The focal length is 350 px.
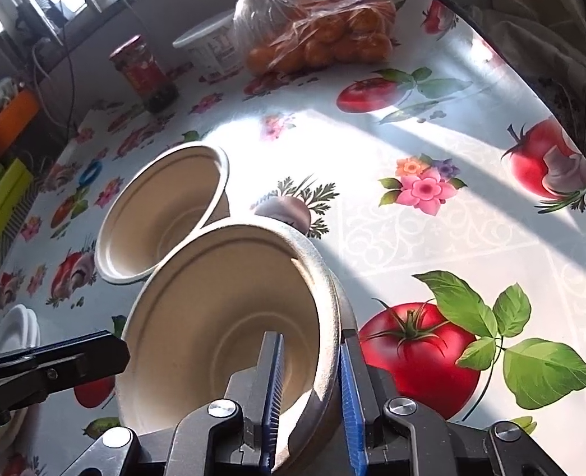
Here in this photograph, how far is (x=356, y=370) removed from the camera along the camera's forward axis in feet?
0.312

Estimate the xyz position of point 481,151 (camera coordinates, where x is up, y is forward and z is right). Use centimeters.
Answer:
(6.4, 21.6, 13.5)

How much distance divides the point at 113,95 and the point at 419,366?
0.841 meters

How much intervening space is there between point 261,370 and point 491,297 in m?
0.129

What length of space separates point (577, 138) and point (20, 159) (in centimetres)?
110.7

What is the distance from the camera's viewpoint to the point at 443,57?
300 mm

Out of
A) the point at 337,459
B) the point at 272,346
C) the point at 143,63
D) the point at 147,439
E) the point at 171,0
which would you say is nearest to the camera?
the point at 147,439

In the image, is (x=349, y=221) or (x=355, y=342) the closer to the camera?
(x=355, y=342)

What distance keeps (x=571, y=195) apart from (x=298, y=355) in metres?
0.190

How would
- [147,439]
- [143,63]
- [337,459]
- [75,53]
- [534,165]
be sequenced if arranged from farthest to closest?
[75,53] > [143,63] > [534,165] > [337,459] > [147,439]

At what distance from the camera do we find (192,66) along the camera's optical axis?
635 mm

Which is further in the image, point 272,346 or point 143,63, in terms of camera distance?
point 143,63

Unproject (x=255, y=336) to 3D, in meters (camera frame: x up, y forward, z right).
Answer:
(-0.055, 0.185, -0.021)

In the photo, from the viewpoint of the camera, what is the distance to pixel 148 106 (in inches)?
21.00

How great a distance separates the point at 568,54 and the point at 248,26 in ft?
1.557

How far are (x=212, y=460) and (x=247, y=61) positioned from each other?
1.520 ft

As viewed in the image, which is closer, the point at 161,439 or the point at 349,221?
the point at 161,439

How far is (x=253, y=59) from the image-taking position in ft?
1.361

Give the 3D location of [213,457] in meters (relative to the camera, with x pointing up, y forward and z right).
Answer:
(-0.046, 0.061, -0.017)

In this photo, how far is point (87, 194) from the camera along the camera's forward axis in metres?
0.463

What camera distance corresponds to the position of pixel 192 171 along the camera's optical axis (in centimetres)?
28.1

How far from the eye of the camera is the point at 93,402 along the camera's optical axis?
0.734 ft

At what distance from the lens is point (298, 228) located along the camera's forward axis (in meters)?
0.243
